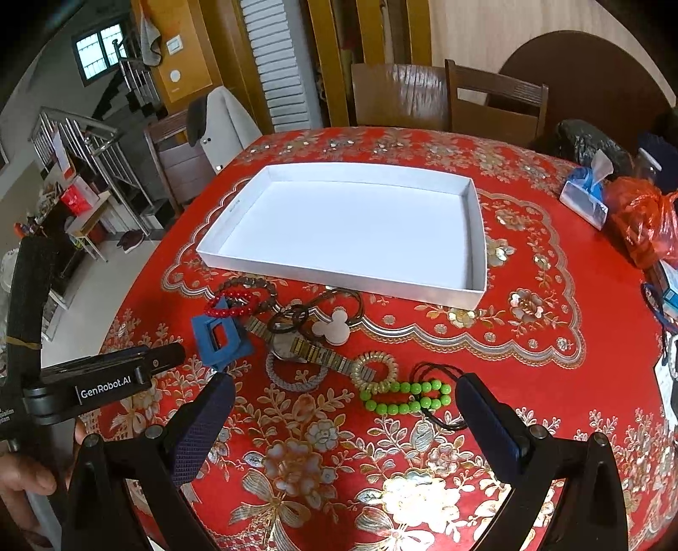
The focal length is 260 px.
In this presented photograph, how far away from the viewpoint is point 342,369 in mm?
226

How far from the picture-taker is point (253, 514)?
0.161 m

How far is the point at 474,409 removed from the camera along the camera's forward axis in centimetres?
8.8

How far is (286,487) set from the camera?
0.175 metres

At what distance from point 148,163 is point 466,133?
92.24 inches

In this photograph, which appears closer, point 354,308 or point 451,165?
point 354,308

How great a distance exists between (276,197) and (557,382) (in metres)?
0.450

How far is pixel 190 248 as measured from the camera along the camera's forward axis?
35.6 centimetres

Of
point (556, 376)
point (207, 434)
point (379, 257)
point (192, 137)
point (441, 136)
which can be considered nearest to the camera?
point (207, 434)

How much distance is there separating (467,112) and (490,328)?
2.707 ft

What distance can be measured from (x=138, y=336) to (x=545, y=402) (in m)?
0.485

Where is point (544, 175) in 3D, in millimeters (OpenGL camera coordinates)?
(421, 260, -373)

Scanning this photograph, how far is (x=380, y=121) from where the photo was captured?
0.827 metres

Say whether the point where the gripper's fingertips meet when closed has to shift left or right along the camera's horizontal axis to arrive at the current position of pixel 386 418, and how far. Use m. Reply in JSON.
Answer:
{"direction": "right", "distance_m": 0.036}

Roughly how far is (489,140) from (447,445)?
25.04 inches

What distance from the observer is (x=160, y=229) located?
5.799 feet

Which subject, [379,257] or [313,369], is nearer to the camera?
[313,369]

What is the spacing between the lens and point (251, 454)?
0.631 ft

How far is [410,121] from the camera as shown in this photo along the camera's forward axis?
788 millimetres

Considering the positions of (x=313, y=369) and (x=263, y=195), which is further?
(x=263, y=195)

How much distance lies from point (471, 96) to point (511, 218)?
2.439 feet

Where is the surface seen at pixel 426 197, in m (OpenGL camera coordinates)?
(0.122, 0.150, -0.344)

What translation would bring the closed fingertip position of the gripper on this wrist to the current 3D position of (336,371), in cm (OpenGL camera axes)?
(-0.6, -2.6, -9.8)

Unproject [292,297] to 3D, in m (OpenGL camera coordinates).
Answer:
(-0.053, 0.003, -0.278)

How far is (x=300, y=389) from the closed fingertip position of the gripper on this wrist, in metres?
0.103

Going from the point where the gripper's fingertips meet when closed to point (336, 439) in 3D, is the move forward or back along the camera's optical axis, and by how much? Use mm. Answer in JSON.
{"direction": "forward", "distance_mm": 66}

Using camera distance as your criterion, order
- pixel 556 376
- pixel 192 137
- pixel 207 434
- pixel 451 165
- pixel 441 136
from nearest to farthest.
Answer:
1. pixel 207 434
2. pixel 556 376
3. pixel 451 165
4. pixel 441 136
5. pixel 192 137
